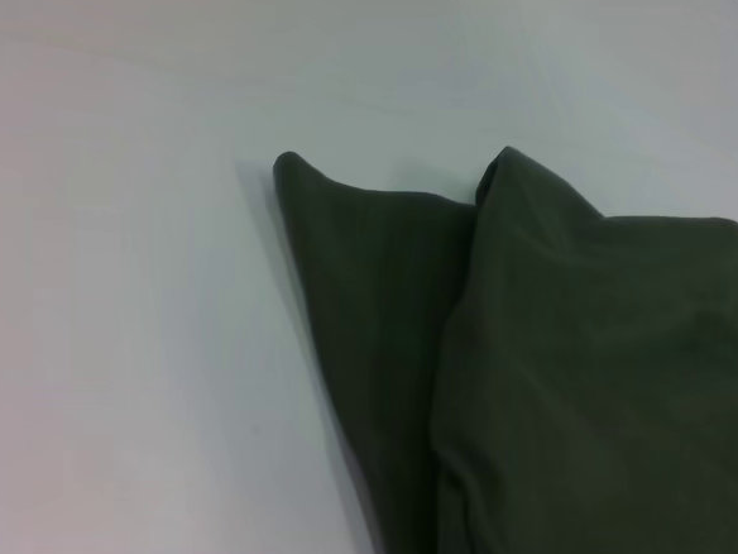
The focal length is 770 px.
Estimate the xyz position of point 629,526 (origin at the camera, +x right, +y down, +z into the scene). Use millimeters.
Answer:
(86, 83, 260)

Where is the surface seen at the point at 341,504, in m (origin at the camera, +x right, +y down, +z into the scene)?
(-0.008, 0.064, 0.219)

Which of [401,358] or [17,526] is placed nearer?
[17,526]

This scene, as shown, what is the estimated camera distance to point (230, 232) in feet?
0.910

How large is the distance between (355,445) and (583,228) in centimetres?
17.7

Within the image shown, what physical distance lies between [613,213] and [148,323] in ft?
0.919

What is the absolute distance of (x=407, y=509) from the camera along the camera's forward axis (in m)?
0.226

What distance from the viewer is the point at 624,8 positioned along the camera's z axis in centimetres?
73.3

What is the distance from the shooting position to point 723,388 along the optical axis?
0.339 metres

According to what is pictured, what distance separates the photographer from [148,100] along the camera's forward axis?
0.310 metres

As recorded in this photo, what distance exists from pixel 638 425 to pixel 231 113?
20.8 centimetres

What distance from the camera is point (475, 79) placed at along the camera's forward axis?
47.0cm

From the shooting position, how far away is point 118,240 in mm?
251

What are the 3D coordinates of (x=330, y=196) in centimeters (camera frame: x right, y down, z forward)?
(-1.6, -3.3, 31.0)

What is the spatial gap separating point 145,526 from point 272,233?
0.412ft

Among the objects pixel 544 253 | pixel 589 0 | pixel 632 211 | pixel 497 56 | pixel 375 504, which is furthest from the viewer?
pixel 589 0

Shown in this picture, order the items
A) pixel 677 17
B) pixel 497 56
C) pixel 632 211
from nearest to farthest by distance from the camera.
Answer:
pixel 632 211 → pixel 497 56 → pixel 677 17

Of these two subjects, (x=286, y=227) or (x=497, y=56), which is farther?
(x=497, y=56)

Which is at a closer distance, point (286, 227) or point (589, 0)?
point (286, 227)

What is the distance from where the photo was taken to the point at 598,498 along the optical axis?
0.262 m

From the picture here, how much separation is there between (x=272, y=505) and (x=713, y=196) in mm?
398

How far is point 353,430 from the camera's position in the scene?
0.776 feet

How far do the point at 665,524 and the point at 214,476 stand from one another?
0.521ft
